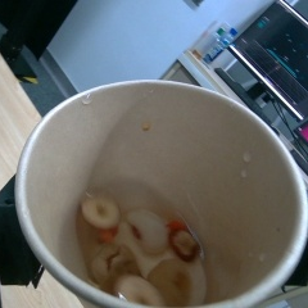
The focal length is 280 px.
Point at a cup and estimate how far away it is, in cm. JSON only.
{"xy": [207, 148], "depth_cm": 10.0}
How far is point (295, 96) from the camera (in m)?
1.523
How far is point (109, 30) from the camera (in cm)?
161.2
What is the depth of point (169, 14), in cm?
141.1
